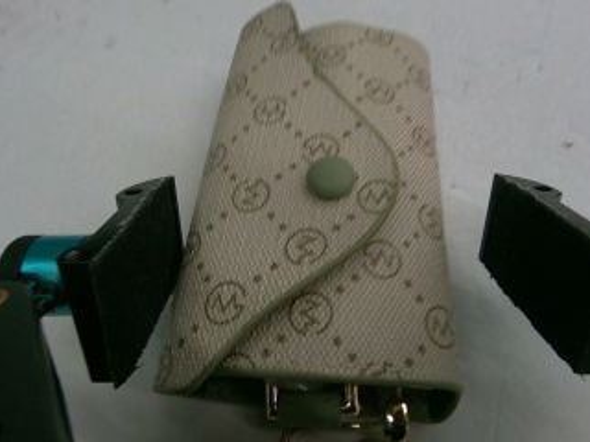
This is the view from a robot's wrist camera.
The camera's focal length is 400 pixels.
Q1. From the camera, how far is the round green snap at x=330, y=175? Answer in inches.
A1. 3.4 inches

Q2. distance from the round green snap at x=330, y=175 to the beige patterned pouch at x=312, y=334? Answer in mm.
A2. 33 millimetres

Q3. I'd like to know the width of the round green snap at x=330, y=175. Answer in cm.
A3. 1.0 centimetres

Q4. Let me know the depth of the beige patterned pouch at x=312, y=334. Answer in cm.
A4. 7.7 centimetres

